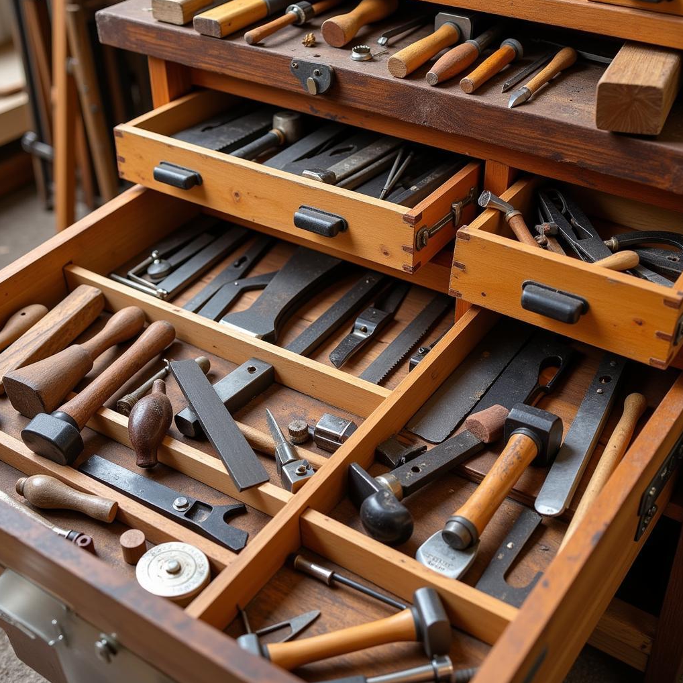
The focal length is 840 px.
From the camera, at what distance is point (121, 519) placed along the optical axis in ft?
4.55

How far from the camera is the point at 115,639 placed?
1124mm

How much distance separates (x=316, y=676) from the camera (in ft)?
3.72

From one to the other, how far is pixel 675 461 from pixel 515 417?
1.12 ft

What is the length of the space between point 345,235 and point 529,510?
0.61m

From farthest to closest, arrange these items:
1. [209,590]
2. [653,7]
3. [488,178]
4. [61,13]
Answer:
1. [61,13]
2. [488,178]
3. [653,7]
4. [209,590]

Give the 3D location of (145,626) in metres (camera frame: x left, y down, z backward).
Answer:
(0.24, 0.35, -1.02)

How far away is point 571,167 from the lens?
1.48 m

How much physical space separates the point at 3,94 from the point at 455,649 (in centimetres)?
347

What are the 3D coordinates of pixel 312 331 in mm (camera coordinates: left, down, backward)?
(59, -20, -1743)

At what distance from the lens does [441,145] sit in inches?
63.7

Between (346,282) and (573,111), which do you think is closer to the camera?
(573,111)

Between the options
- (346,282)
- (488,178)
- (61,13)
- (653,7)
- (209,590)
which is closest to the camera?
(209,590)

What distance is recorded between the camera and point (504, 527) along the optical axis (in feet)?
4.40

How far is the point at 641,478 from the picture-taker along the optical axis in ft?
4.09

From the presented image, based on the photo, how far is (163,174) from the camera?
178 cm

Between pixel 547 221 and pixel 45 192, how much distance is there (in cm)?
282

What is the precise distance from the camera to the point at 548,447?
1.38 metres

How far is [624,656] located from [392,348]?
919 millimetres

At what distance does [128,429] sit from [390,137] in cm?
87

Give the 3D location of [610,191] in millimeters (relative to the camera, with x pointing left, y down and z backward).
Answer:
(-476, -265, -1480)

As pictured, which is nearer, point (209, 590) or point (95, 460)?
point (209, 590)

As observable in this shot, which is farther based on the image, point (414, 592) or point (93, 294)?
point (93, 294)
